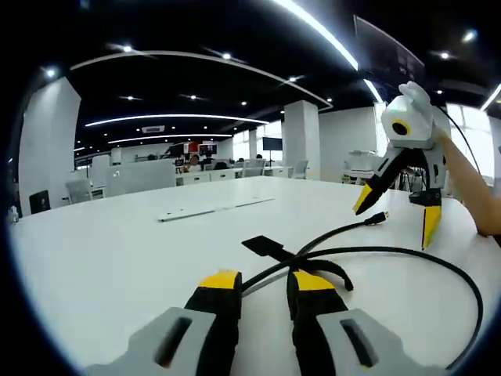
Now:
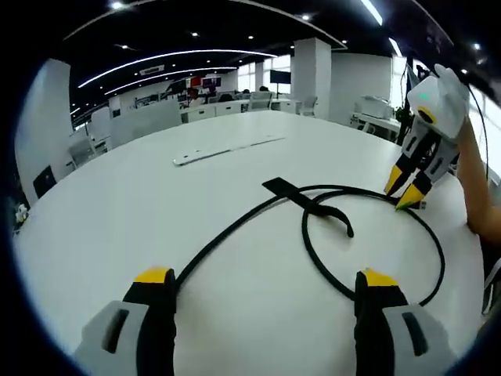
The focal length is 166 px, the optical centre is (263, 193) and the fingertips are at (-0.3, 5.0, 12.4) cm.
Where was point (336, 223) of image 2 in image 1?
[329, 278]
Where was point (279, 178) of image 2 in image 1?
[262, 237]
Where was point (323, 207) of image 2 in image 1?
[311, 262]
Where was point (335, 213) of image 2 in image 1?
[326, 266]
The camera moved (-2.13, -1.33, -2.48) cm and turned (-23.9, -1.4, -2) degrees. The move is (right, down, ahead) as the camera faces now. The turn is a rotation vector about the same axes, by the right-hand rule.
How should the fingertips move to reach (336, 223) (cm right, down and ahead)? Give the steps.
Match in image 1: (329, 278)
Lens distortion: too large to triangulate
Depth by eye ≈ 17.2 cm
Right of the camera ≈ 8.2 cm
Down from the camera ≈ 3.3 cm
From the fingertips = (right, down, depth) - fingertips = (8.2, 3.3, 17.2) - (-0.3, 5.0, 12.4) = (8.5, -1.7, 4.8) cm
Would closing now pinch that exact spot? no
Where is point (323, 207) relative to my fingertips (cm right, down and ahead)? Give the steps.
Match in image 1: (311, 262)
Lens distortion: too large to triangulate
Depth by eye ≈ 18.1 cm
Right of the camera ≈ 6.9 cm
Down from the camera ≈ 1.6 cm
From the fingertips = (right, down, depth) - fingertips = (6.9, 1.6, 18.1) - (-0.3, 5.0, 12.4) = (7.2, -3.4, 5.7) cm
Would closing now pinch that exact spot? no
